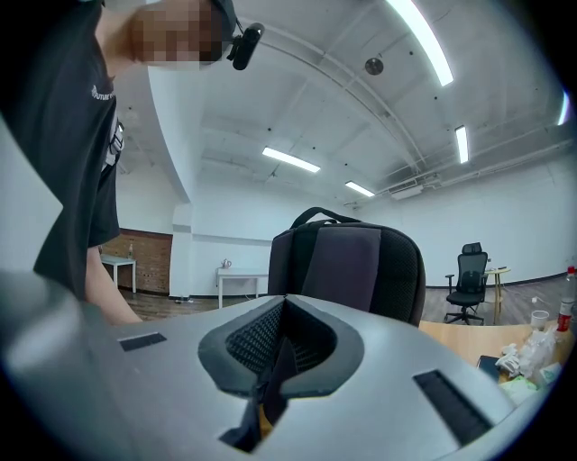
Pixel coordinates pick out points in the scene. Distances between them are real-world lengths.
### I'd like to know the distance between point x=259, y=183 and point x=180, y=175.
2.12 metres

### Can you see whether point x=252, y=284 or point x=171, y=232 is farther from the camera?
Point x=252, y=284

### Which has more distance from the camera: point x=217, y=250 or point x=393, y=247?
Point x=217, y=250

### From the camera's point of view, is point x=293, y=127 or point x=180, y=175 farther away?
Point x=293, y=127

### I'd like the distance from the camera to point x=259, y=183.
3.59 metres

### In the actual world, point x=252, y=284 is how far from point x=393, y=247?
3.58 metres

